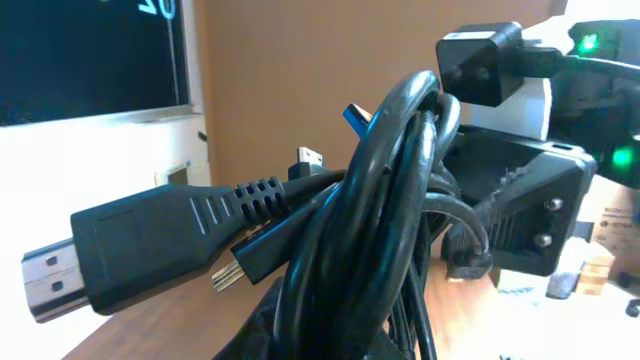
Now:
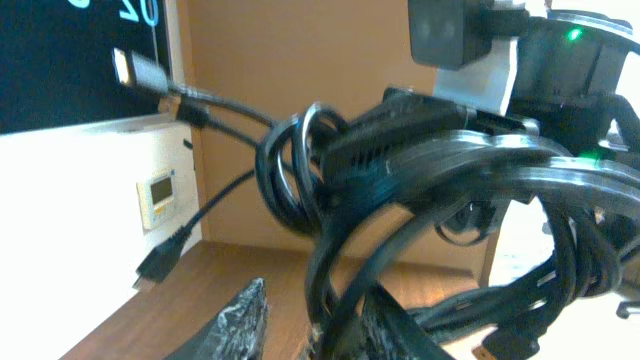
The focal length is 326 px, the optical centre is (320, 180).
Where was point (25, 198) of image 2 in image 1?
[53, 185]
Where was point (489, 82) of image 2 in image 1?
moved
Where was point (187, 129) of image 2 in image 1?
[202, 121]
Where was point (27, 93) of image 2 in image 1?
[53, 84]
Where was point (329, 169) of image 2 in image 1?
moved
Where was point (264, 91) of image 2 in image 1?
[278, 84]
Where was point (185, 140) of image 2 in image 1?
[200, 132]
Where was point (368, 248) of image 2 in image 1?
hidden
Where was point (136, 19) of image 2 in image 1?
[154, 12]
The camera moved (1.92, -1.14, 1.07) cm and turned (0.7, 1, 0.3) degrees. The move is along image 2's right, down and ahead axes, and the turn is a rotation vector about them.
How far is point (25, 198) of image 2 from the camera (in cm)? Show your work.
In image 1: (53, 185)
Lens distortion: small
Corrected for the turn = (53, 185) rotated by (-0.7, -1, -0.3) degrees = (43, 191)
Disparity in x = 43 − 25 = 18 px
Pixels from centre = 43 − 320 = -277 px
Depth = (focal length × move right − pixels from centre × move ahead) / disparity = (326 × 1.92 − (-277) × 1.07) / 18 = (625.92 − (-296.39)) / 18 = 922.31 / 18 = 51.2 cm
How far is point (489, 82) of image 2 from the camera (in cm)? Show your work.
In image 1: it moved, so can't triangulate
Depth ≈ 19.0 cm
